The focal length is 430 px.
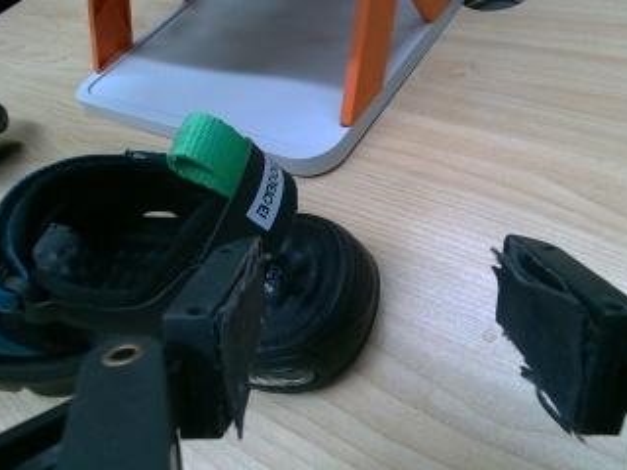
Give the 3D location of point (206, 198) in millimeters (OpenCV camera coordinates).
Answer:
(-29, -10, 121)

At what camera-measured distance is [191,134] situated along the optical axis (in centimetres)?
11.6

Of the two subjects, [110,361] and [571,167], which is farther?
[571,167]

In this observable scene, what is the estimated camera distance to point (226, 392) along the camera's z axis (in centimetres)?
7.2

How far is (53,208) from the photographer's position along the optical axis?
0.494ft

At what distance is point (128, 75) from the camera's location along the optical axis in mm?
338

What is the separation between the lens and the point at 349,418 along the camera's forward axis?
156mm

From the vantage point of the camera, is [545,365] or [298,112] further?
[298,112]

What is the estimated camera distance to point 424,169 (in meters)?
0.216

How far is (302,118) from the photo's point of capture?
246mm

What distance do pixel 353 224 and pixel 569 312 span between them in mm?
140

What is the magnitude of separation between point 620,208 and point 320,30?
226mm

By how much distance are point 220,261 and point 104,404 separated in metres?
0.036

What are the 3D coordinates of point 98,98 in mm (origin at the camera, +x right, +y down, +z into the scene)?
(-159, -101, 328)

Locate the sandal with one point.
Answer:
(155, 265)

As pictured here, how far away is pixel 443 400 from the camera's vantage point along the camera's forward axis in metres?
0.150

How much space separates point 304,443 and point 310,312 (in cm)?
4.9
